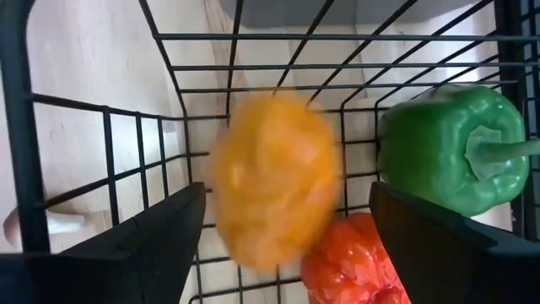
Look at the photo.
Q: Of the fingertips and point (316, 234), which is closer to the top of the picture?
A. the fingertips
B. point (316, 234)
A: A
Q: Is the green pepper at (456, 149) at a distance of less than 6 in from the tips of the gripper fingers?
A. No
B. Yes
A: B
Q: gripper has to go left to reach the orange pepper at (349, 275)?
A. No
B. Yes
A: A
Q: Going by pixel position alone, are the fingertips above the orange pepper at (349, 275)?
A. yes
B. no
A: A
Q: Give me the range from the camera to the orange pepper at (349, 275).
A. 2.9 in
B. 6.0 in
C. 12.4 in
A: B
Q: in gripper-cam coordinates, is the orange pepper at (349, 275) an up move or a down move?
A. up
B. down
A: B
